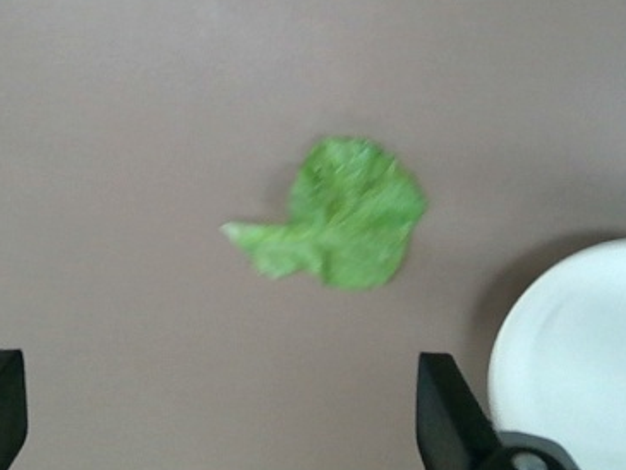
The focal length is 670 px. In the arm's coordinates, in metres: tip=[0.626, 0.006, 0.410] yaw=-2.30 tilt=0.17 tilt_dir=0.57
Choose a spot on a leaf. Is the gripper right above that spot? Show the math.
Leaf: at (354, 201)
Going straight down, the gripper lands at: (332, 192)
Gap right in the image ≈ 0.018 m
Gap up in the image ≈ -0.008 m
Image right, in the arm's axes = (cos(yaw), sin(yaw)) = (cos(-2.30), sin(-2.30)) = (-0.666, -0.746)
Image up, in the arm's axes = (-sin(yaw), cos(yaw)) = (0.746, -0.666)
Move = gap right · image right + gap up · image up = 0.018 · (-0.666, -0.746) + (-0.008) · (0.746, -0.666) = (-0.018, -0.008) m
Goal = tip + move = (0.626, 0.006) + (-0.018, -0.008) = (0.608, -0.002) m
Length of the move = √((-0.018)² + (-0.008)²) = 0.01970 m
Lined up (within 0.02 m)? 0.01970 < 0.02, so yes
